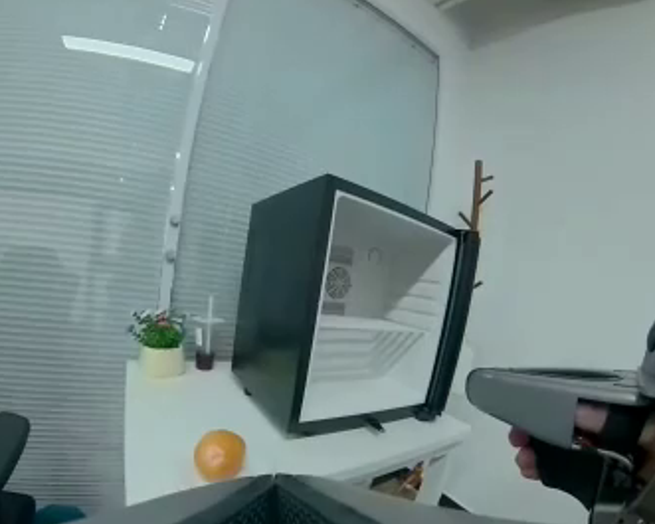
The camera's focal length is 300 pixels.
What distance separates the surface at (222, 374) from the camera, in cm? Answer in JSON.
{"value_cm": 77.0}
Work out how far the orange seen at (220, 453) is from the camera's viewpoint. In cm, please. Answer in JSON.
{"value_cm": 32.4}
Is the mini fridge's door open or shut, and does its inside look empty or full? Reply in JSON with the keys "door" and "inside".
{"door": "open", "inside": "empty"}
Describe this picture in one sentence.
A small black fridge with a white interior stands on a white table near an orange fruit and a potted plant, with a hand-held gripper at the right.
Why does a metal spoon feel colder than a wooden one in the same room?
Metal conducts heat away from your hand faster than wood does.
